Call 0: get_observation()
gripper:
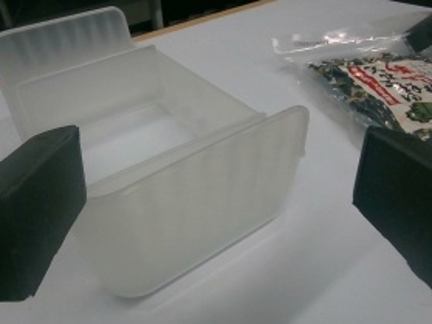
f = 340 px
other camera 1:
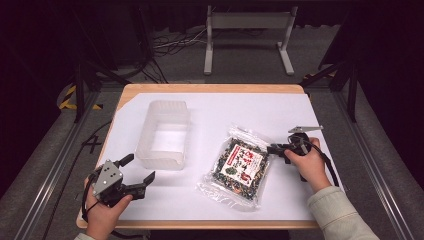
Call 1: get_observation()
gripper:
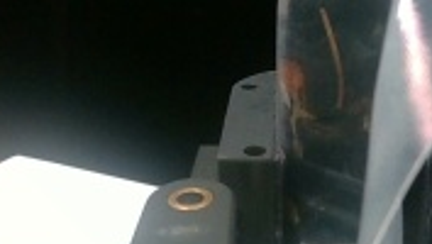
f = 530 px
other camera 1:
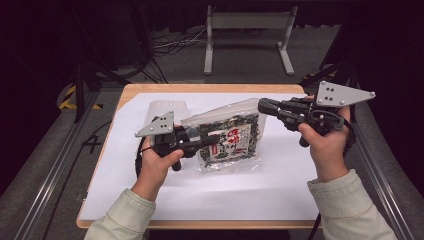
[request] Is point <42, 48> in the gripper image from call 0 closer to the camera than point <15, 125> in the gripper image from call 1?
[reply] Yes
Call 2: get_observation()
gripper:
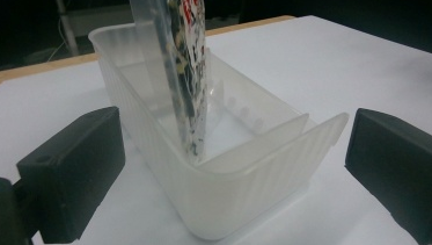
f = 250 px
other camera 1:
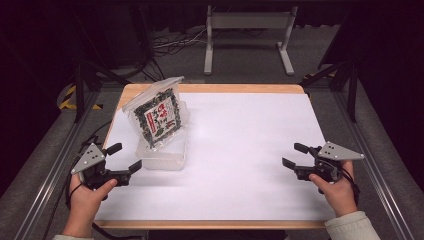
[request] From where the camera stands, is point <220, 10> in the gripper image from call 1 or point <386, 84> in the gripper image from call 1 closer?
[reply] Point <386, 84> in the gripper image from call 1
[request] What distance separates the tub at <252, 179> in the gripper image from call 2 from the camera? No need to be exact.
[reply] 145 millimeters
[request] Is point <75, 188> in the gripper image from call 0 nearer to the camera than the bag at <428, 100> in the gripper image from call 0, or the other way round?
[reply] Point <75, 188> in the gripper image from call 0
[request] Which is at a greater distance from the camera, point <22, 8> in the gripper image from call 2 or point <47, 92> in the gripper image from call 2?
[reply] Point <22, 8> in the gripper image from call 2
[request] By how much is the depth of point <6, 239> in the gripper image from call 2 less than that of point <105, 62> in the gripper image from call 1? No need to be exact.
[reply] 1232 millimeters
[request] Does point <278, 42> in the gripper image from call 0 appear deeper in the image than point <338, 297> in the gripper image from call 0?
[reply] Yes
